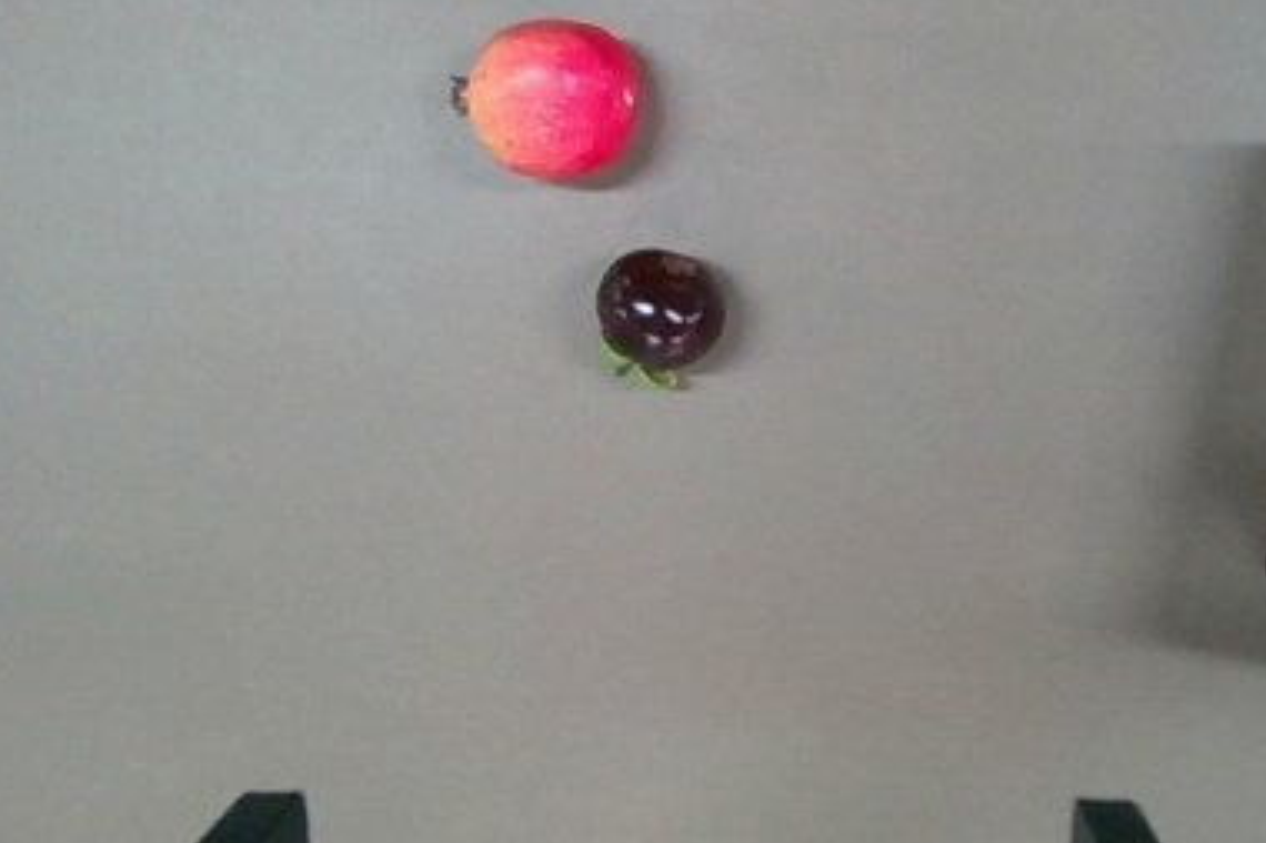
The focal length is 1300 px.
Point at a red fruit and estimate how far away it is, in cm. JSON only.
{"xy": [548, 94], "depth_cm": 58.0}
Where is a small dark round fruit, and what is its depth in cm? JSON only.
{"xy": [661, 298], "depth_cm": 60.2}
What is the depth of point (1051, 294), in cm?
63.8
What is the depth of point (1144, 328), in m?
0.636
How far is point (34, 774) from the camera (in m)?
0.704
